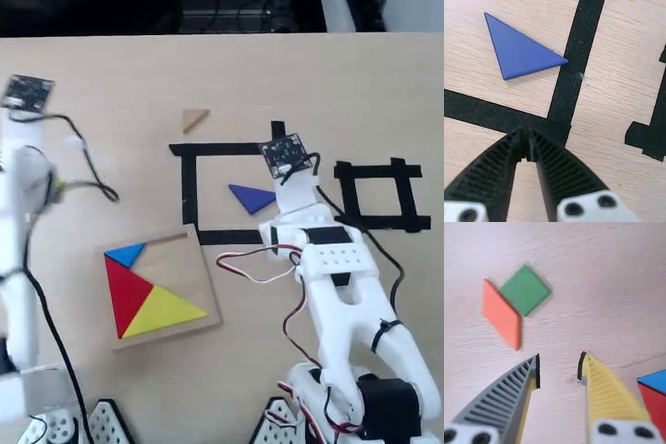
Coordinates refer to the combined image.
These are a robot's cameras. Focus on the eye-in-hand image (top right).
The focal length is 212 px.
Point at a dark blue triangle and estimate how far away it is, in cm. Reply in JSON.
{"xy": [519, 50], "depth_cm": 14.6}
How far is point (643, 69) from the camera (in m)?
0.165
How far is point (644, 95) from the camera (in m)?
0.165
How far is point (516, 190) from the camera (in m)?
0.155
